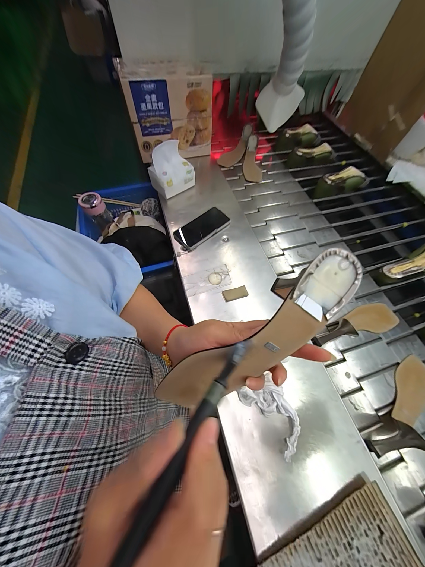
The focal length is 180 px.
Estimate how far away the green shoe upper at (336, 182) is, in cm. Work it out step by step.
Opposite edges: (313, 193), (366, 176)
True span ~ 21.8 cm
Span in the image = sqrt((366 - 313)**2 + (193 - 176)**2) = 56 px
Distance = focal length * true span / span in the image = 180 * 21.8 / 56 = 70.1 cm
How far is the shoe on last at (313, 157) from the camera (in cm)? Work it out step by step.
Opposite edges: (286, 161), (334, 152)
True span ~ 21.0 cm
Span in the image = sqrt((334 - 286)**2 + (161 - 152)**2) = 49 px
Distance = focal length * true span / span in the image = 180 * 21.0 / 49 = 77.1 cm
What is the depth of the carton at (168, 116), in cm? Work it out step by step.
Opposite edges: (149, 63), (149, 164)
True span ~ 33.8 cm
Span in the image = 164 - 63 = 101 px
Distance = focal length * true span / span in the image = 180 * 33.8 / 101 = 60.2 cm
